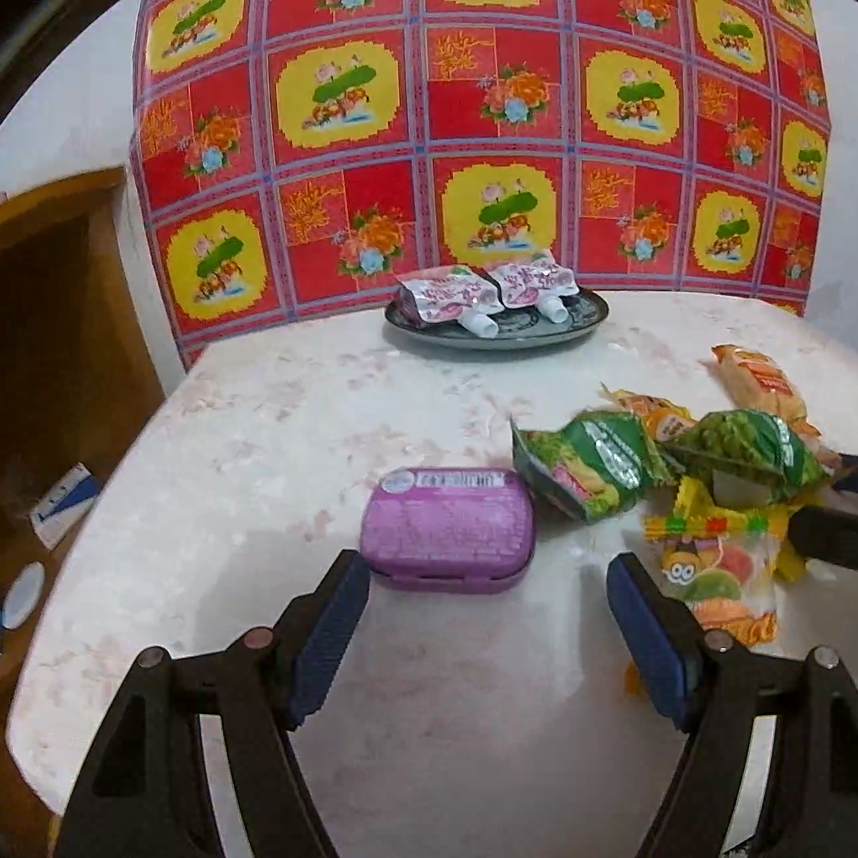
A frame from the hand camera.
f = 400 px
<question>which way does the purple tin at x=437, y=528 need to move to get to the green packet at x=592, y=468? left or right?
A: left
B: right</question>
<answer>B: right</answer>
<question>is the purple tin at x=437, y=528 less than 1.5 in across
A: No
B: Yes</question>
<answer>A: No</answer>
<question>If the robot picked up the green packet at x=592, y=468, would it need to carry it left or right to reach the red floral cloth at x=317, y=150?
A: left
B: right</question>
<answer>A: left</answer>
<question>Is the green packet at x=592, y=468 located up or down from the red floral cloth at x=317, y=150, as seen in the picture?
A: up
B: down</question>
<answer>B: down</answer>
<question>The red floral cloth at x=317, y=150 is the goal: which vertical direction on screen gets the purple tin at x=437, y=528 there?
A: up
B: down</question>
<answer>A: up</answer>
